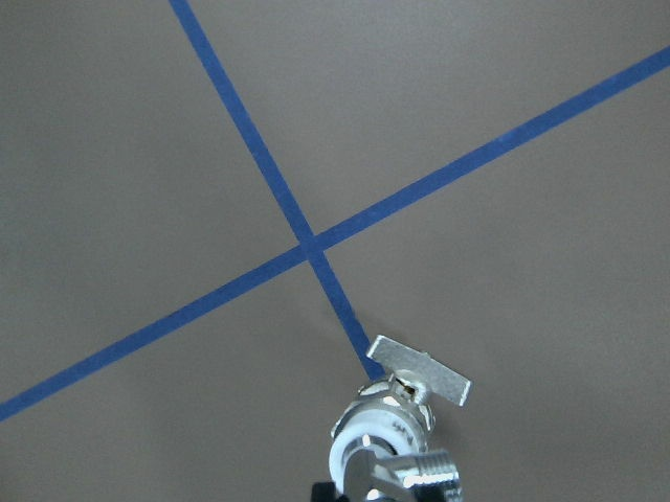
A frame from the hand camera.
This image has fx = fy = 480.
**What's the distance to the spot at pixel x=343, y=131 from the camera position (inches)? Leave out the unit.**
11.1

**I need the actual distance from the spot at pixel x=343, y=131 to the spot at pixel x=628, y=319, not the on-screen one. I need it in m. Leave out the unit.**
0.189

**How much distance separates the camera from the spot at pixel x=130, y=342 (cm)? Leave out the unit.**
29.5

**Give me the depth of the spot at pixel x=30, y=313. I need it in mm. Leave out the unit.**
303

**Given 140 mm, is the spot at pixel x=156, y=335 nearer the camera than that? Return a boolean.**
False

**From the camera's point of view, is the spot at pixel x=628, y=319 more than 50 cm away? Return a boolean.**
False

